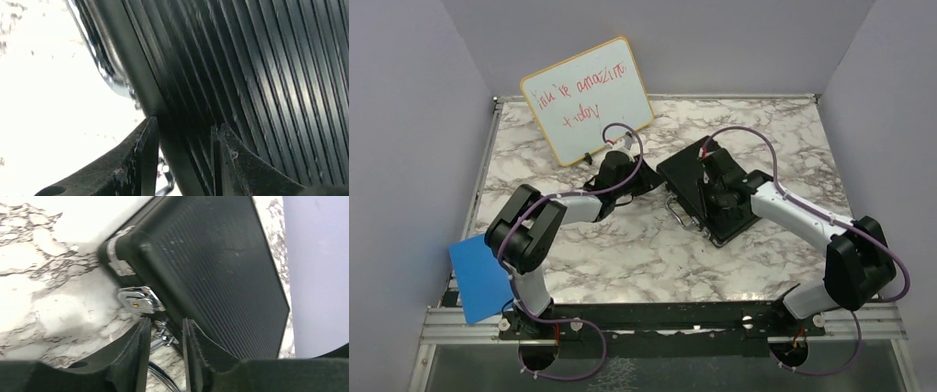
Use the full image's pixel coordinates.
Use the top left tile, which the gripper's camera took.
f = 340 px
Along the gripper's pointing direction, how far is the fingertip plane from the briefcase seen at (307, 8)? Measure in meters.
0.027m from the fingertips.

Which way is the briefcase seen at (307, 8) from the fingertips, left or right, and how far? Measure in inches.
1.9in right or so.

